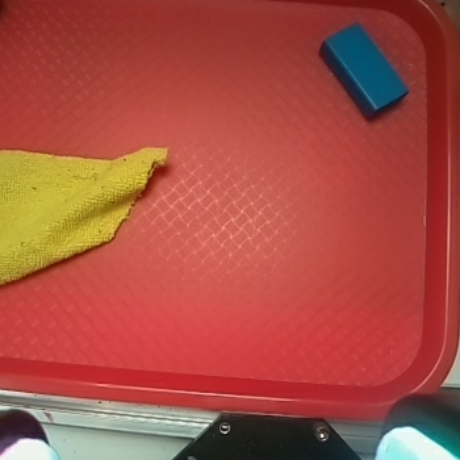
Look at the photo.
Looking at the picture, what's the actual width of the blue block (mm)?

42 mm

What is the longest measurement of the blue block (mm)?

73 mm

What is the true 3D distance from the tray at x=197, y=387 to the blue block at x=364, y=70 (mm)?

276 mm

